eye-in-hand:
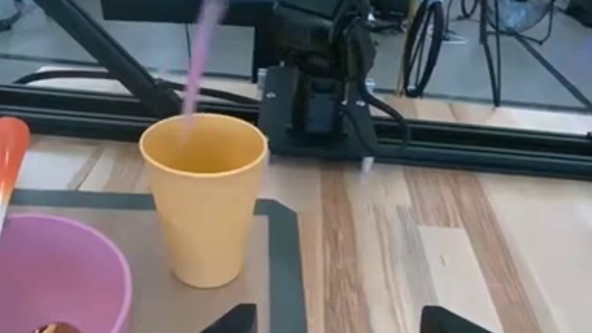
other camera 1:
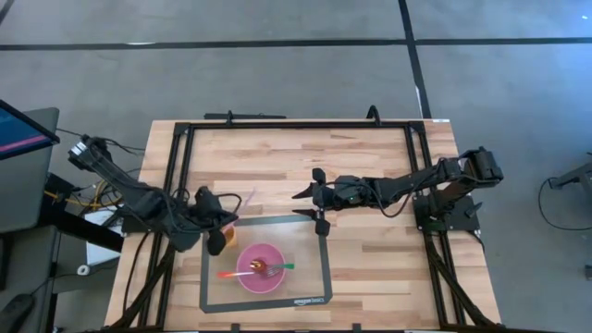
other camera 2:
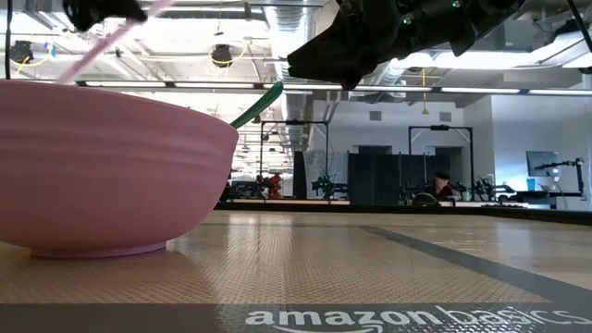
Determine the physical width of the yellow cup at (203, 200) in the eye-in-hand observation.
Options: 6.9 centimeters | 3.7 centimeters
6.9 centimeters

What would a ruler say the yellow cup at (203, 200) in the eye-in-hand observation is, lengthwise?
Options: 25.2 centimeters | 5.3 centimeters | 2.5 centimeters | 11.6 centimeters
11.6 centimeters

